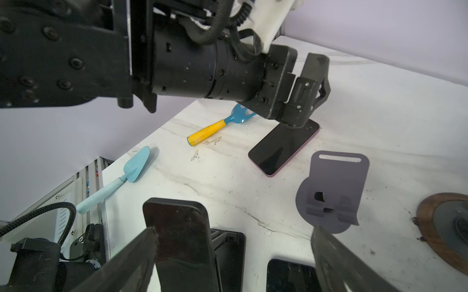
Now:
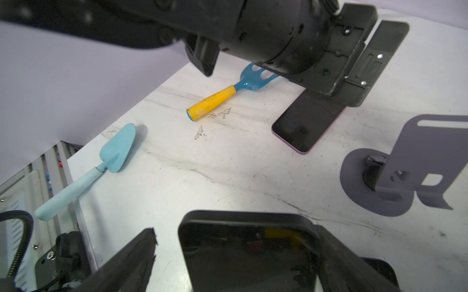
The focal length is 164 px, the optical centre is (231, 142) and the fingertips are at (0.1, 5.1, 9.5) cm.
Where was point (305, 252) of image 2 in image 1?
[202, 222]
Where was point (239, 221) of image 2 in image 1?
[171, 203]
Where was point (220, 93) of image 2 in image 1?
[213, 125]
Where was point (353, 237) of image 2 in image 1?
[298, 248]
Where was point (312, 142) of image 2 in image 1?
[278, 167]
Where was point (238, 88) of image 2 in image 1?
[228, 121]
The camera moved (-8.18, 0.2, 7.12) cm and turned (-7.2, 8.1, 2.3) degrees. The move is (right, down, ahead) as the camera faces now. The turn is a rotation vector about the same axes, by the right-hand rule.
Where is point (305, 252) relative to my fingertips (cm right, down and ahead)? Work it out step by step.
Match in image 1: (202, 222)
Lens distortion: small
Without the rotation = (202, 222) rotated by (7.2, -8.1, -2.3) degrees = (182, 202)
Disparity in x = 182 - 305 = -123 px
Pixels from centre = 182 - 231 = -49 px
Depth = (focal length * move right - pixels from centre * move ahead) / disparity = (164 * (-8.18) - (-49) * 7.12) / (-123) = (-1341.52 - (-348.88)) / (-123) = -992.64 / (-123) = 8.1 cm
Right of the camera ≈ 3.7 cm
Down from the camera ≈ 5.0 cm
From the fingertips = (right, down, depth) - fingertips = (3.7, 5.0, 8.1) - (0.1, 5.1, 9.5) = (3.6, -0.1, -1.4) cm
Between the fingers? maybe
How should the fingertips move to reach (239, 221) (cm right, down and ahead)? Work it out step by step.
Match in image 1: (171, 203)
Lens distortion: small
Without the rotation = (171, 203) rotated by (7.2, -8.1, -2.3) degrees = (148, 186)
Disparity in x = 148 - 239 = -91 px
Pixels from centre = 148 - 231 = -83 px
Depth = (focal length * move right - pixels from centre * move ahead) / disparity = (164 * (-8.18) - (-83) * 7.12) / (-91) = (-1341.52 - (-590.96)) / (-91) = -750.56 / (-91) = 8.2 cm
Right of the camera ≈ 0.4 cm
Down from the camera ≈ 3.7 cm
From the fingertips = (right, down, depth) - fingertips = (0.4, 3.7, 8.2) - (0.1, 5.1, 9.5) = (0.3, -1.4, -1.3) cm
Between the fingers? no
